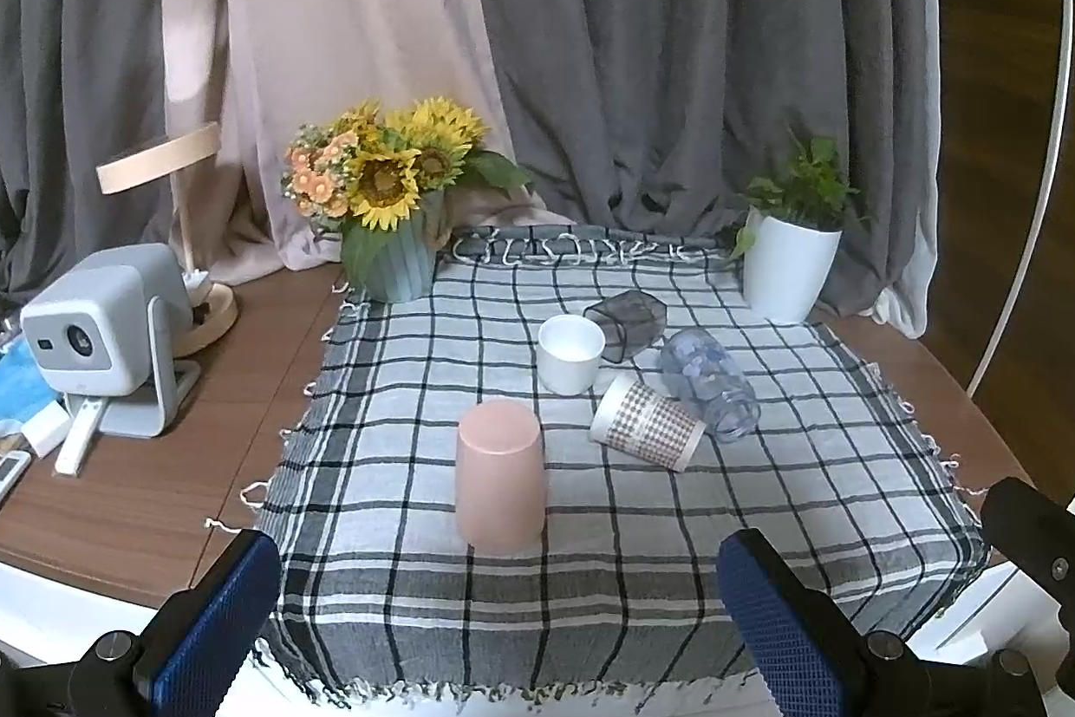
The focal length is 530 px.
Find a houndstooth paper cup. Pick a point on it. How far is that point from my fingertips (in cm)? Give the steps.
Where the fingertips would meet: at (498, 521), depth: about 13.1 cm
Houndstooth paper cup: at (636, 421), depth: about 44.9 cm
Ahead = object depth - fingertip depth = 44.9 - 13.1 = 31.8 cm
Right of the fingertips: about 11.9 cm
Down from the fingertips: about -0.1 cm
Distance = sqrt(ahead^2 + right^2 + down^2) = sqrt(31.8^2 + 11.9^2 + (-0.1)^2) = 34.0 cm
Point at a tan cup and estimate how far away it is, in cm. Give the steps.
Location: (502, 484)
Edges: (455, 476), (544, 476)
Size in the image = 544 - 455 = 89 px
Actual size: about 6.3 cm
Depth = focal length * actual size / size in the image = 530 * 6.3 / 89 = 37.5 cm
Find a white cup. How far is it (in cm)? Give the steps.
Location: (570, 347)
Edges: (560, 395), (577, 315)
Size in the image = sqrt((577 - 560)^2 + (395 - 315)^2) = 82 px
Actual size: about 8.5 cm
Depth = focal length * actual size / size in the image = 530 * 8.5 / 82 = 54.9 cm
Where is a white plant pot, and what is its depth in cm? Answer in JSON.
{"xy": [786, 261], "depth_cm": 62.2}
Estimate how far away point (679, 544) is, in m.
0.40
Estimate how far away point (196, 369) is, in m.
0.59
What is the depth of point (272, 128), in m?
0.66
